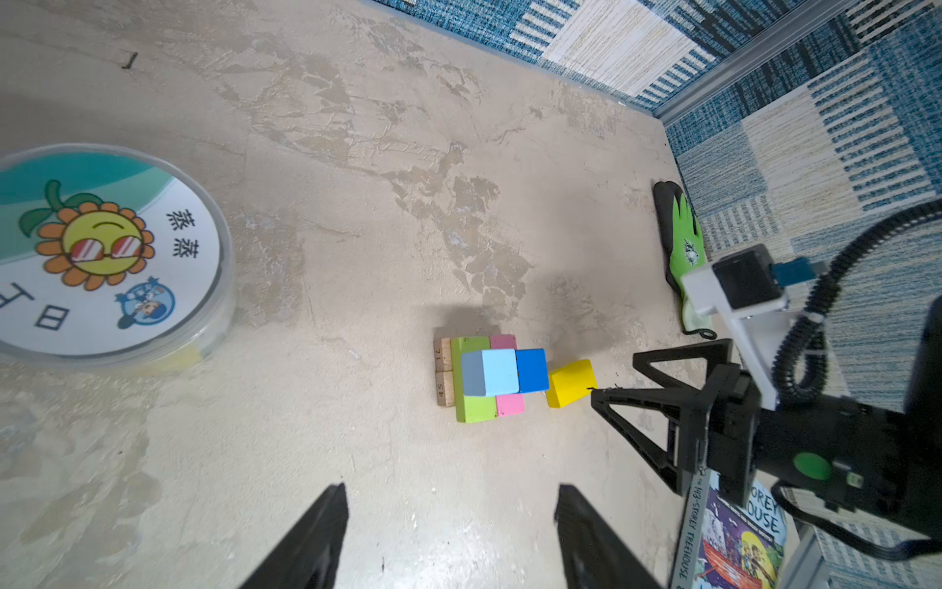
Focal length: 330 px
> If arms enter from the left and right edges of the photo and the nearer arm always does the grasp, should the right arm take the sunflower label near (x=109, y=236)?
no
> Suppose a pointer is wrongly resting on the dark-blue cube near (x=531, y=359) instead of the sunflower label near (x=109, y=236). To fix it, should it slide right or left in the picture?
left
